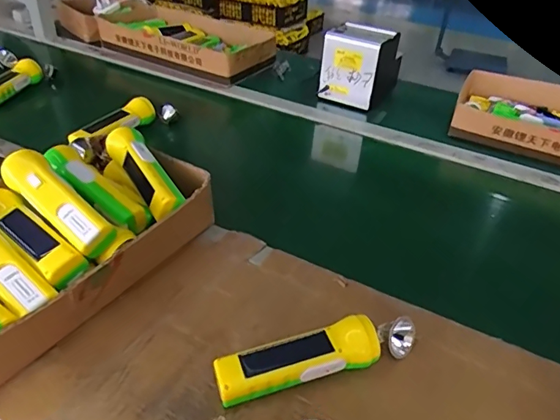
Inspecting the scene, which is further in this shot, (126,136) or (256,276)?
(126,136)

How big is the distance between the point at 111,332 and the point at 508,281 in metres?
0.876

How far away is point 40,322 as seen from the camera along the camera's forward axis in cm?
45.3

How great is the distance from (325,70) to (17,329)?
2.555 ft

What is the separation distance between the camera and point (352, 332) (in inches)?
18.81

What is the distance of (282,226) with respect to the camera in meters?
1.183

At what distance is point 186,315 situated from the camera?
540mm

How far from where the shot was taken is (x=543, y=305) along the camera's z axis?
1.017 meters

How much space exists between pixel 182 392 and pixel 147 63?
0.889 meters

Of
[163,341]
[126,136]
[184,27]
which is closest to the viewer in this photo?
[163,341]

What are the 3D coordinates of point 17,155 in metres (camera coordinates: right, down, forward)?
(-0.309, -0.064, 0.554)

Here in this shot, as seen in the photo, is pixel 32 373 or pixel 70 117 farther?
pixel 70 117

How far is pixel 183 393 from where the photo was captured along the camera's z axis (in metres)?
0.464

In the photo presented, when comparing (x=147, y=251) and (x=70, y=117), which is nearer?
(x=147, y=251)

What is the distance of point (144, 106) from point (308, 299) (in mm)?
518

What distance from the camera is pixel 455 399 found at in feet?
1.563

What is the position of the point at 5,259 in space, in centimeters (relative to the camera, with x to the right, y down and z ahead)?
(-28.1, 5.0, 48.3)

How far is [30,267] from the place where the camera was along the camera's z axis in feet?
1.576

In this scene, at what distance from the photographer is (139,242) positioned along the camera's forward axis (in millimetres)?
531

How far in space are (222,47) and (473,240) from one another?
76.4cm

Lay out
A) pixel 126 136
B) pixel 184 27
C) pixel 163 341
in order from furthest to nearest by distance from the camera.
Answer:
pixel 184 27 → pixel 126 136 → pixel 163 341

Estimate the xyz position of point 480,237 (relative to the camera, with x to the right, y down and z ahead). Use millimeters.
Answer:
(450, 62, 1050)

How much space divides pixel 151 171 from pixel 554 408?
52.1cm
